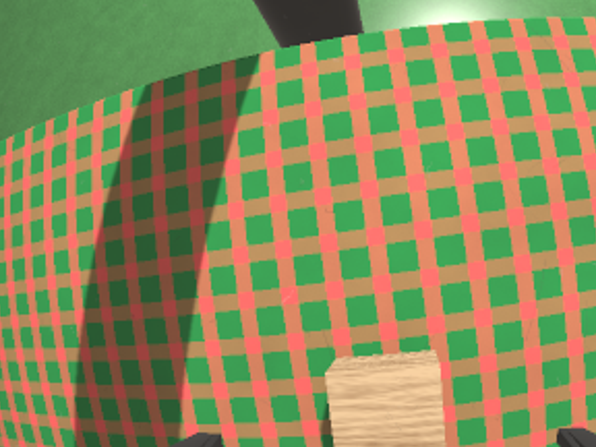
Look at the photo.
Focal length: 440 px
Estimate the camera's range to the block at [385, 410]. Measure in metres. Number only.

0.183

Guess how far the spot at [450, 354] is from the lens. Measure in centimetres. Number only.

21.0

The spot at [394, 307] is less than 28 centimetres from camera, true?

yes

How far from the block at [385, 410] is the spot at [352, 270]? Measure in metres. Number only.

0.076

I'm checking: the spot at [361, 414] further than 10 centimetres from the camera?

yes

